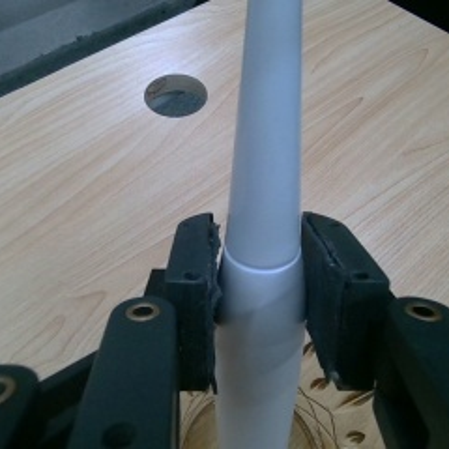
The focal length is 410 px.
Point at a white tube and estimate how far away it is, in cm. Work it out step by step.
Location: (260, 326)
Opposite edges: (227, 224), (298, 224)
Apparent size = 298 − 227 = 71 px
Physical size ≈ 1.6 cm
Depth = focal length × physical size ÷ apparent size = 410 × 1.6 ÷ 71 = 9.2 cm
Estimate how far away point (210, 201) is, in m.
0.268
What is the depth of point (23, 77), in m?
1.211
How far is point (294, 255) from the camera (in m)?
0.092
